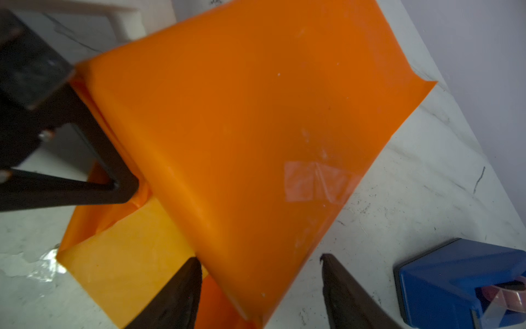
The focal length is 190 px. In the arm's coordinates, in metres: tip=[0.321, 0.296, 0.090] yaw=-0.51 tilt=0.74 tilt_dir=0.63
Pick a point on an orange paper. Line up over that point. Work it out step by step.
Orange paper: pixel (242, 128)
Where the gripper would land: (257, 264)
Gap right in the picture ≈ -0.013 m
Gap up in the picture ≈ 0.063 m
Picture right, in the arm's axes = (cos(yaw), sin(yaw)) = (cos(-0.51), sin(-0.51)) = (0.873, -0.488)
Picture up, in the arm's axes = (-sin(yaw), cos(yaw)) = (0.488, 0.873)
Move = gap right * picture right + gap up * picture up = -0.013 * (0.873, -0.488) + 0.063 * (0.488, 0.873) = (0.019, 0.061) m
Target = tip + move = (0.321, 0.296) + (0.019, 0.061) = (0.340, 0.357) m
Distance to move = sqrt(0.019^2 + 0.061^2) = 0.064 m
Already lined up (within 0.02 m)? 0.064 >= 0.02, so no
